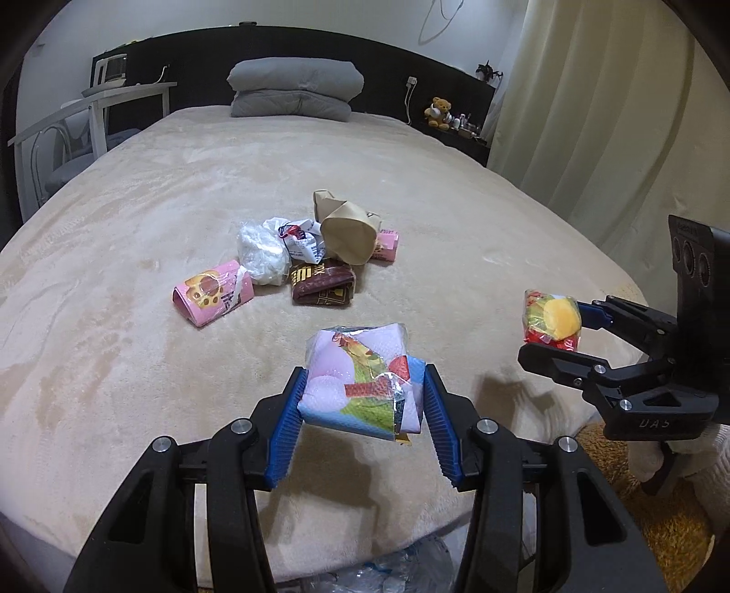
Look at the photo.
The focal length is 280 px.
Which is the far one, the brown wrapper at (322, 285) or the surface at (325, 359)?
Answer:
brown wrapper at (322, 285)
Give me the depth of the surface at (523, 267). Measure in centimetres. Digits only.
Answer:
38.2
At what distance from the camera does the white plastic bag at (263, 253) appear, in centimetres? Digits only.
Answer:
22.3
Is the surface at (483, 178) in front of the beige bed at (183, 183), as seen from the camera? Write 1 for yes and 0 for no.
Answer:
0
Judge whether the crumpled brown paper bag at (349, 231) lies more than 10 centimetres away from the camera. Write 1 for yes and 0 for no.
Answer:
1
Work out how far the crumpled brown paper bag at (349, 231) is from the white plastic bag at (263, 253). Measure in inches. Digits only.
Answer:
3.0
